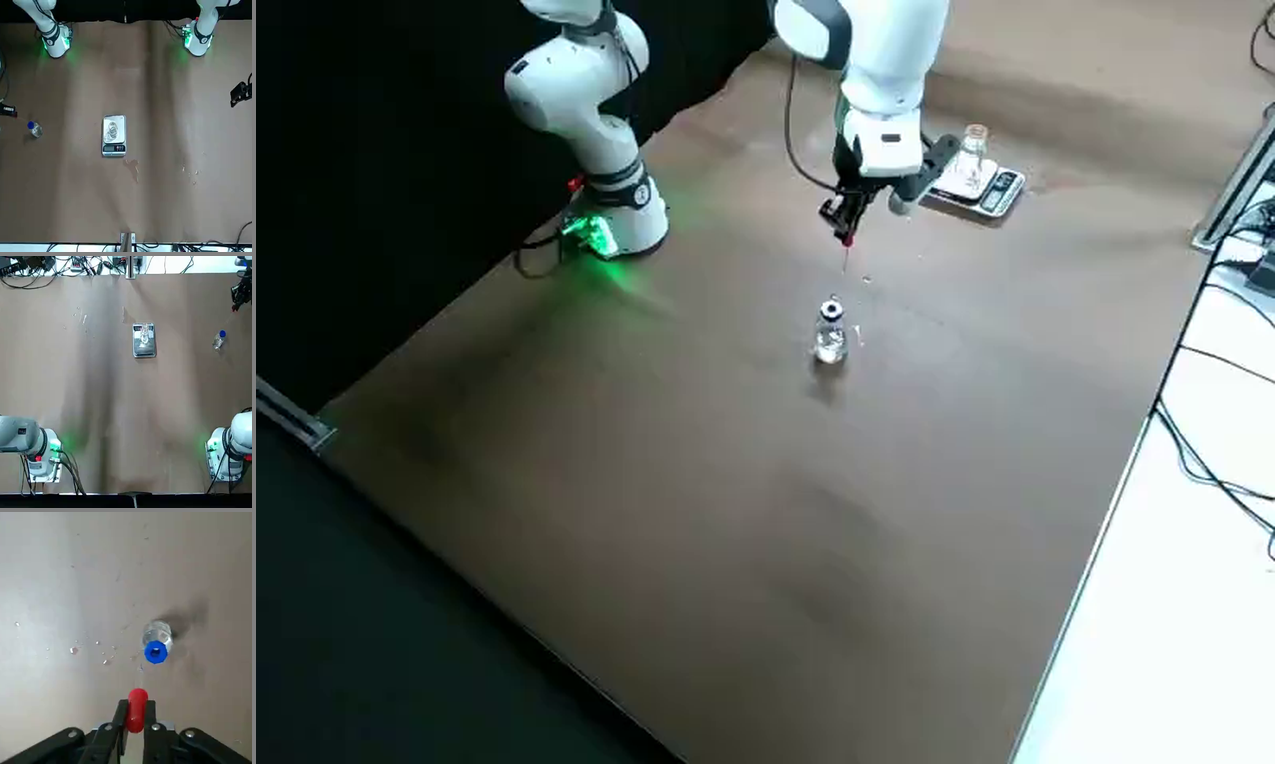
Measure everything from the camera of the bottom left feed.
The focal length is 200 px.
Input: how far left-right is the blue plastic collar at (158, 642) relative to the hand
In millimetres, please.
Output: Right by 21 millimetres
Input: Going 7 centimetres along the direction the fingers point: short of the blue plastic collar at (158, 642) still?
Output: Yes
